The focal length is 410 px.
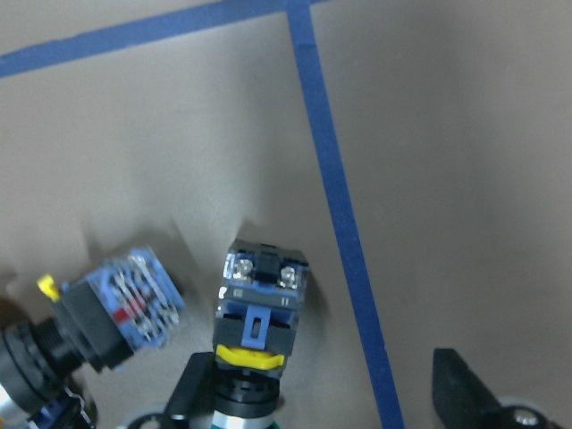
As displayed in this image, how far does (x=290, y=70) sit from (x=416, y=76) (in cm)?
5.7

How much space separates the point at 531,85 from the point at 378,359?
144mm

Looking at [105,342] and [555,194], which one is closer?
[105,342]

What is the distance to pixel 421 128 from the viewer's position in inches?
7.30

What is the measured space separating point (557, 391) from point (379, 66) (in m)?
0.173

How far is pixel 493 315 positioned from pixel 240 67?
6.36 inches

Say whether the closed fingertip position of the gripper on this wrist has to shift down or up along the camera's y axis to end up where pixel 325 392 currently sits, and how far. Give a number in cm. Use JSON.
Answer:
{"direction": "down", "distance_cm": 2.5}

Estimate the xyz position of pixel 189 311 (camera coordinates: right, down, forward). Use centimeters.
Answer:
(-4.5, 4.4, 18.8)

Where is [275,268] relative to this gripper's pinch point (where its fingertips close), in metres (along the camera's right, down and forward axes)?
(-0.018, -0.035, 0.020)

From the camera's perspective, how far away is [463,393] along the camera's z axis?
12.1 cm

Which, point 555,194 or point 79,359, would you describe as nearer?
point 79,359

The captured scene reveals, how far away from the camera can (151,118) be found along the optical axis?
0.183 m

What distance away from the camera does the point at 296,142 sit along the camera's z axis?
0.606 feet

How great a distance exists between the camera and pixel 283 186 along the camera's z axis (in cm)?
18.6

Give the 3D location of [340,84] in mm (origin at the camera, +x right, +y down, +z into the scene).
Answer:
(23, -57, 183)

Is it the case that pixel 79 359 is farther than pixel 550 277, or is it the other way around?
pixel 550 277

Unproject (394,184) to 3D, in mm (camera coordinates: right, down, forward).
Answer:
(47, -13, 187)

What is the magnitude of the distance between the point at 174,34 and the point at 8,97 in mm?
78

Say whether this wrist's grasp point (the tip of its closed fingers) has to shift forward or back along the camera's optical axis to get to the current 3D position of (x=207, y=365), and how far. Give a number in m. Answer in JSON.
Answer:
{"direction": "back", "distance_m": 0.022}

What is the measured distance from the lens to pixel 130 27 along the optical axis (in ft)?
0.598

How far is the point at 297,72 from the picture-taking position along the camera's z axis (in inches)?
7.21

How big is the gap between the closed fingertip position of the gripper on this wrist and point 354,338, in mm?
35

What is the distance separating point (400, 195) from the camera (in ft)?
0.614

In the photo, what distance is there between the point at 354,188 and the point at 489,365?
105 millimetres

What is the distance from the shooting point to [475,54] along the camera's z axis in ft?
0.604
